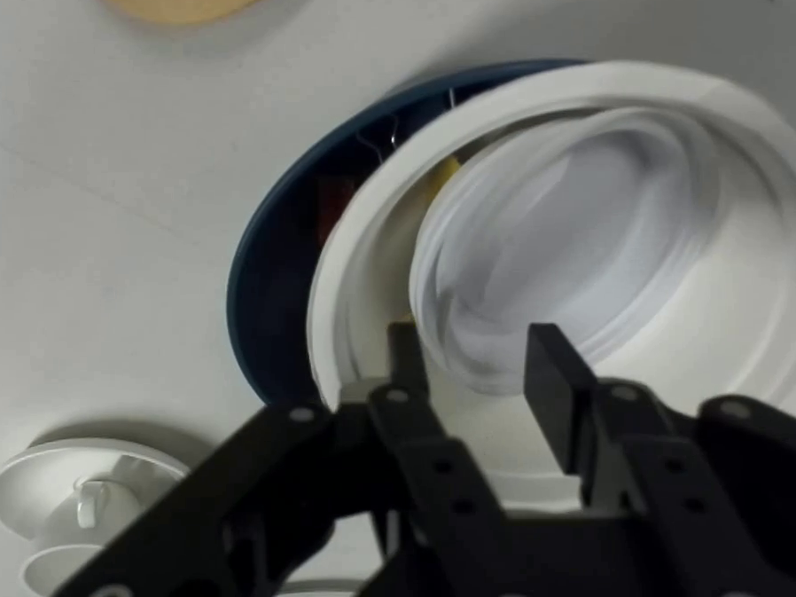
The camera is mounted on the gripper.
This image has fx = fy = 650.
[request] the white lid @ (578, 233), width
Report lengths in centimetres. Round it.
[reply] 10 cm.
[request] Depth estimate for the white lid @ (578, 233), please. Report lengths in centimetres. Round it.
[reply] 21 cm.
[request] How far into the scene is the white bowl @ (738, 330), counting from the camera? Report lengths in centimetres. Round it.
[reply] 21 cm.
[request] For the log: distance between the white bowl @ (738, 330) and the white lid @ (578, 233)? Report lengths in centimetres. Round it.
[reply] 6 cm.
